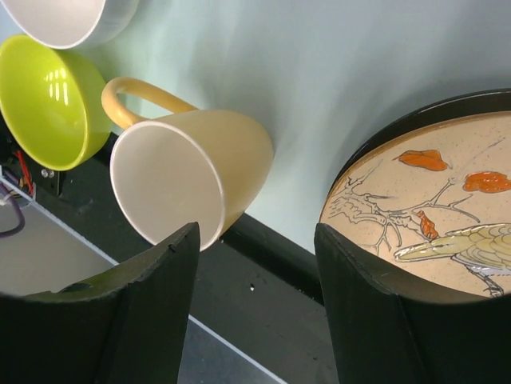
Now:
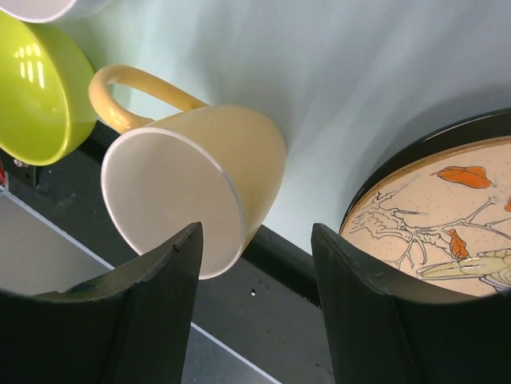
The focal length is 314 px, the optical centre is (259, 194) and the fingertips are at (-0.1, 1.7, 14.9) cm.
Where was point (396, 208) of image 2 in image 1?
[368, 193]
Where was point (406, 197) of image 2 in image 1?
[374, 182]
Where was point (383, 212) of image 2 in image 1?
[357, 197]
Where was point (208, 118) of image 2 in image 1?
[201, 117]
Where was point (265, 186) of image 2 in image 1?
[250, 176]
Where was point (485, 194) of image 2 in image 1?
[444, 176]
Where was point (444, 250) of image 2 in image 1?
[416, 231]
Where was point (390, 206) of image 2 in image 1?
[362, 191]
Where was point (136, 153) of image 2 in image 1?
[139, 147]
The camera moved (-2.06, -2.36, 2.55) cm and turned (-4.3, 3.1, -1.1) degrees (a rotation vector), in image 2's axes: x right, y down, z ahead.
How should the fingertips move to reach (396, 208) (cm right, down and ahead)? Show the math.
Match in image 1: (368, 193)
Lens distortion: small
With the camera's turn undone = (368, 193) rotated by (4.3, -3.1, 1.1) degrees = (350, 172)
Shift in x = 350 - 396 = -46 px
Pixels from centre = 350 - 259 = 91 px
Depth = (focal length × move right - pixels from centre × move ahead) / shift = (314 × (-2.06) - 91 × 2.55) / (-46) = (-646.84 - 232.05) / (-46) = -878.89 / (-46) = 19.1 cm
Right of the camera = (x - centre x) × depth / focal length = (396 - 259) × 19.1 / 314 = 8.3 cm
Down from the camera = (y - centre y) × depth / focal length = (208 - 194) × 19.1 / 314 = 0.9 cm
Offset = (right, down, depth) - fingertips = (8.3, 0.9, 19.1) - (-0.1, 1.7, 14.9) = (8.4, -0.8, 4.2) cm
Is that point where the fingertips would close? no
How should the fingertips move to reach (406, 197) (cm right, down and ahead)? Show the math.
Match in image 1: (374, 182)
Lens distortion: small
With the camera's turn undone = (374, 182) rotated by (4.3, -3.1, 1.1) degrees = (356, 161)
Shift in x = 356 - 406 = -50 px
Pixels from centre = 356 - 259 = 97 px
Depth = (focal length × move right - pixels from centre × move ahead) / shift = (314 × (-2.06) - 97 × 2.55) / (-50) = (-646.84 - 247.35) / (-50) = -894.19 / (-50) = 17.9 cm
Right of the camera = (x - centre x) × depth / focal length = (406 - 259) × 17.9 / 314 = 8.4 cm
Down from the camera = (y - centre y) × depth / focal length = (197 - 194) × 17.9 / 314 = 0.2 cm
Offset = (right, down, depth) - fingertips = (8.4, 0.2, 17.9) - (-0.1, 1.7, 14.9) = (8.5, -1.5, 3.0) cm
Is that point where the fingertips would close? no
